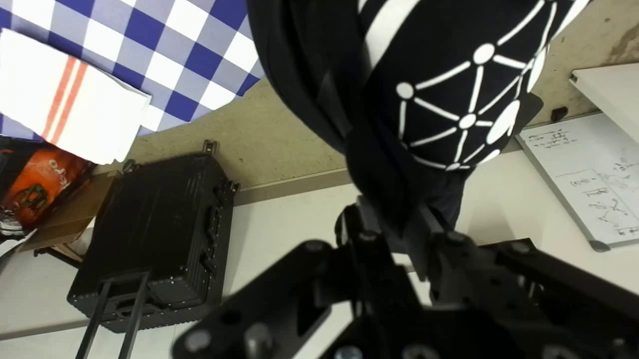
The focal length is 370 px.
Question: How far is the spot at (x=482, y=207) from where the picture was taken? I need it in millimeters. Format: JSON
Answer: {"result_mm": 1312}

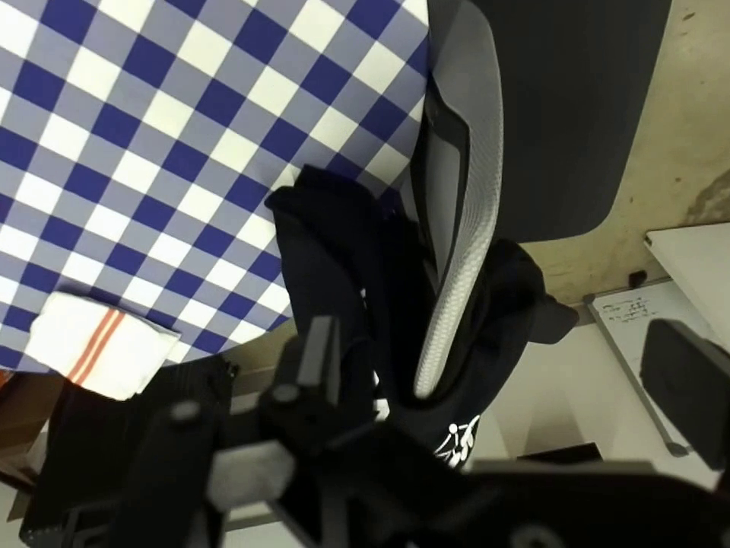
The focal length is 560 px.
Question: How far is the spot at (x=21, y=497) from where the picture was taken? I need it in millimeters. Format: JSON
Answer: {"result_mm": 1747}

